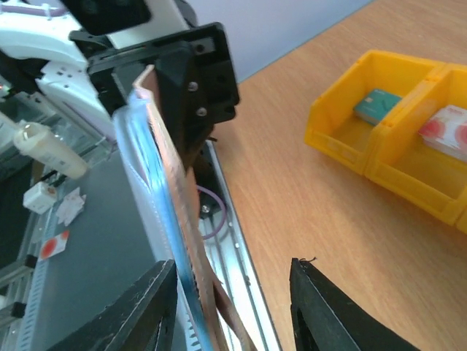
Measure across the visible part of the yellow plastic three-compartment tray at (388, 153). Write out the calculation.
True span ≈ 18.4 cm
Opposite edges: (380, 184), (448, 63)
Span in pixels = sqrt((448 - 380)^2 + (184 - 63)^2) = 139 px
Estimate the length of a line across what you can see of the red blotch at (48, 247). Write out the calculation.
True span ≈ 5.3 cm
Opposite edges: (42, 258), (54, 238)
Span in pixels = sqrt((54 - 42)^2 + (258 - 238)^2) = 23 px
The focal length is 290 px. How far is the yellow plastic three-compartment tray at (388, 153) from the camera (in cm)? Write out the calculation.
Depth = focal length * true span / span in pixels = 290 * 18.4 / 139 = 38.4 cm
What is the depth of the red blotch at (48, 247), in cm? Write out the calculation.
Depth = focal length * true span / span in pixels = 290 * 5.3 / 23 = 66.8 cm
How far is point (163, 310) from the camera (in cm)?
8.1
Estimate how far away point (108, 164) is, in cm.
78.4
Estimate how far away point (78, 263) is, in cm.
61.4
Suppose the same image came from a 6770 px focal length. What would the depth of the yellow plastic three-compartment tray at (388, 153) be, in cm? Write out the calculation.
Depth = focal length * true span / span in pixels = 6770 * 18.4 / 139 = 896.2 cm
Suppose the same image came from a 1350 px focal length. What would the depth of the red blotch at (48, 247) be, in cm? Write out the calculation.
Depth = focal length * true span / span in pixels = 1350 * 5.3 / 23 = 311.1 cm
